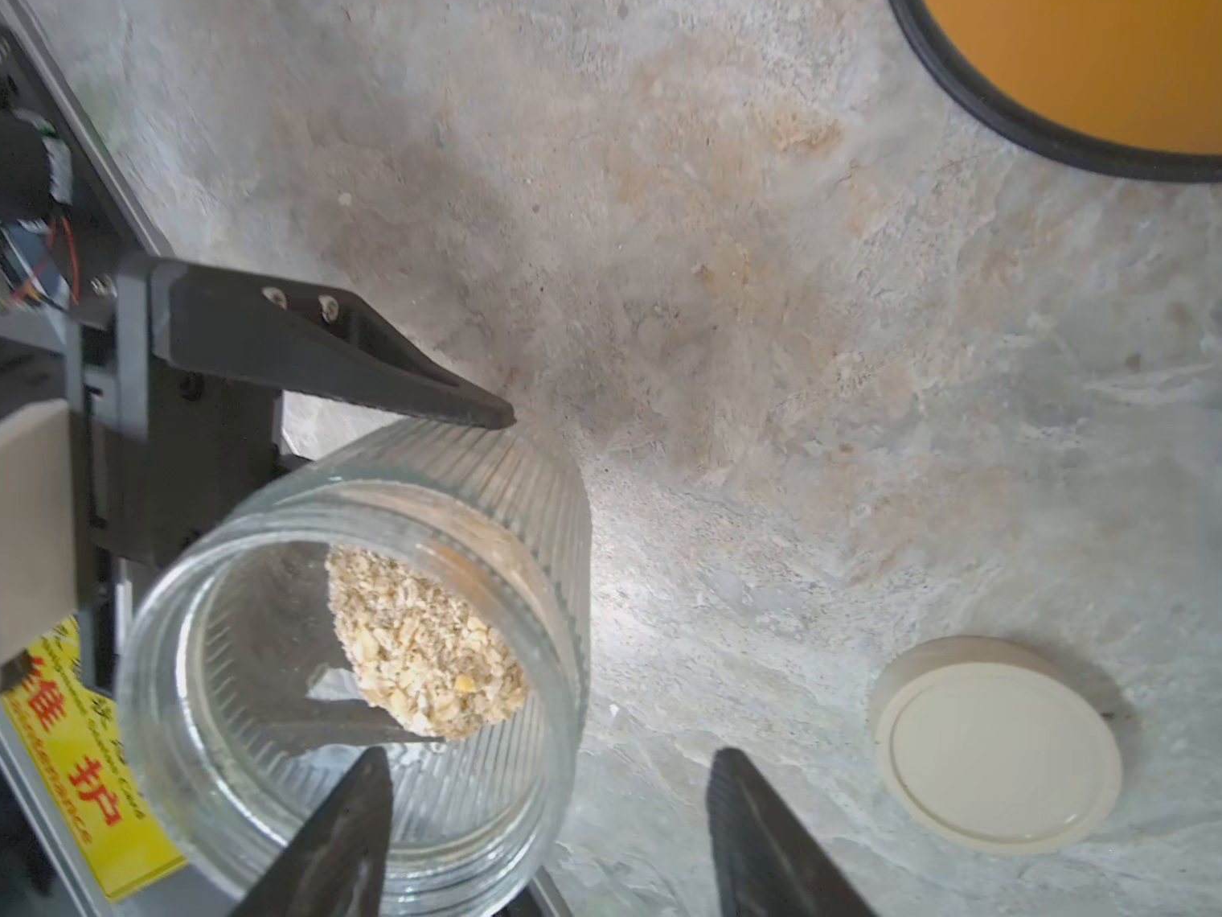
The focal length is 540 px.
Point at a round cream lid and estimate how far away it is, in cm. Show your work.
Pixel: (1001, 761)
Endpoints: (919, 821), (1058, 679)
Apparent size = sqrt((1058 - 919)**2 + (821 - 679)**2) = 199 px
Physical size ~ 8.1 cm
Depth = focal length * physical size / apparent size = 540 * 8.1 / 199 = 22.0 cm
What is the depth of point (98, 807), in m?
0.505
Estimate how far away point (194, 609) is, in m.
0.108
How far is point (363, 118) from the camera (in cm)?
29.9
